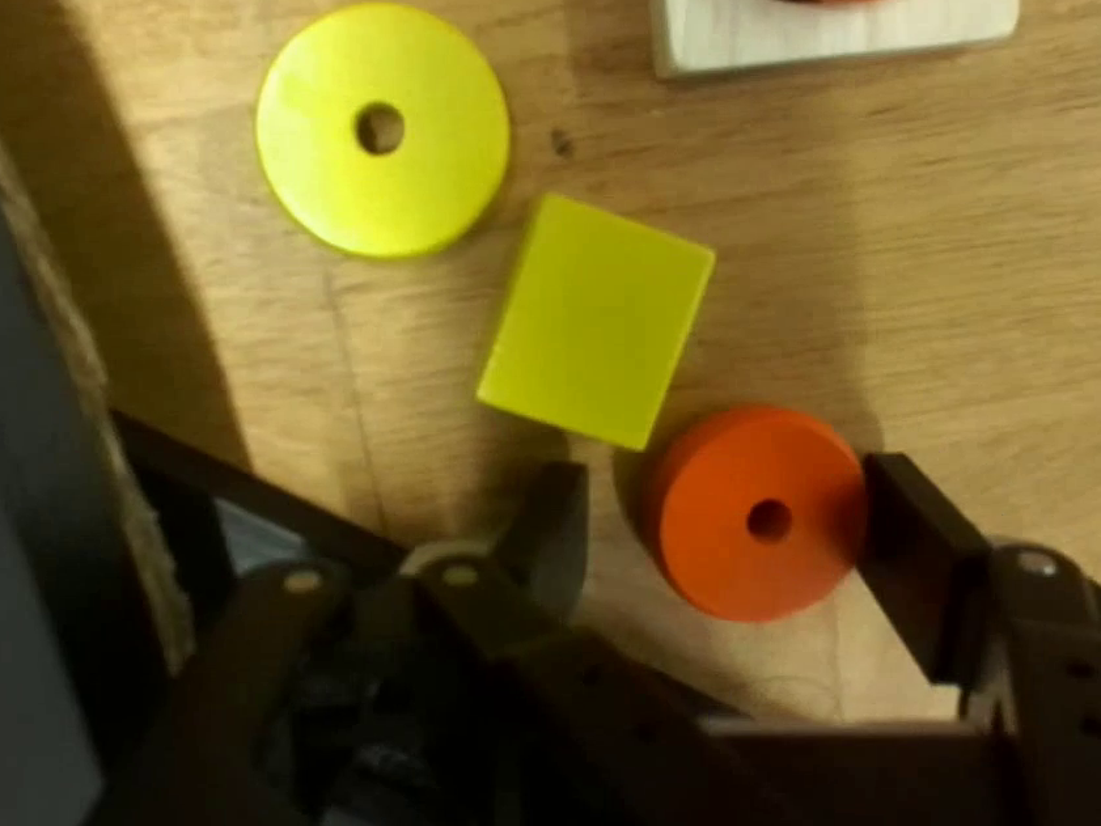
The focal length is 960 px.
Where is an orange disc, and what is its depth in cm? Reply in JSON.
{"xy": [725, 519], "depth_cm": 15.4}
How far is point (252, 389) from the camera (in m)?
0.154
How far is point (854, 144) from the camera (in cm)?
15.6
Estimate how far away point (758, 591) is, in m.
0.157
